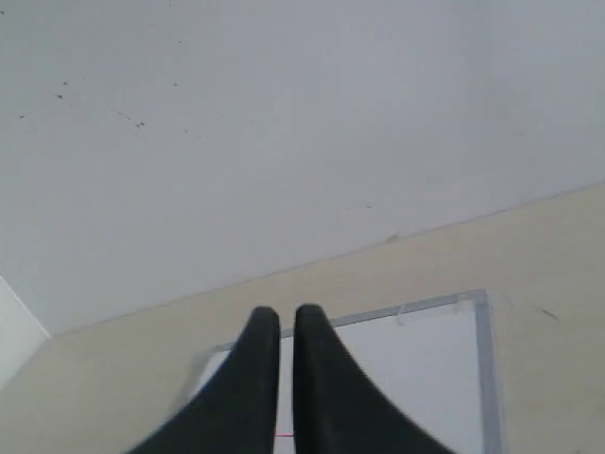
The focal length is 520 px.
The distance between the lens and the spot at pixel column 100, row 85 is 29.0 in.
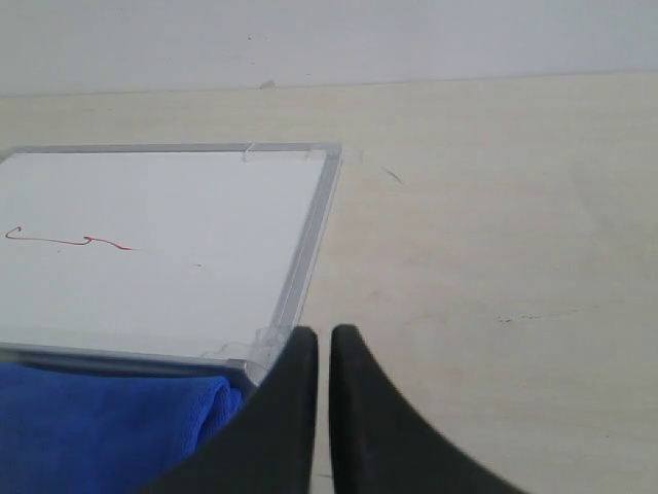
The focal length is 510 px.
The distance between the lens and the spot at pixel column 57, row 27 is 27.2 in.
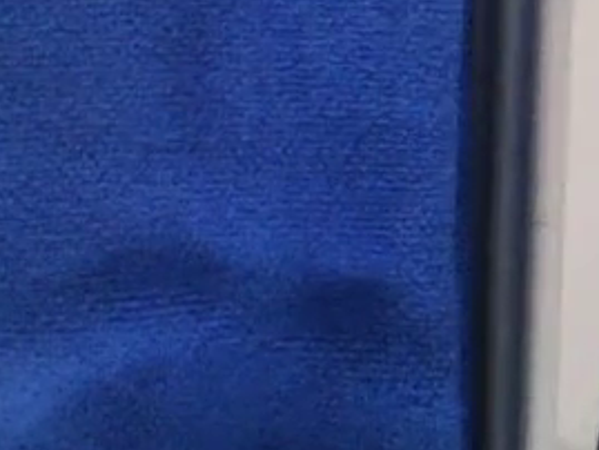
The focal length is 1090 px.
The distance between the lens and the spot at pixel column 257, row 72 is 5.8 in.
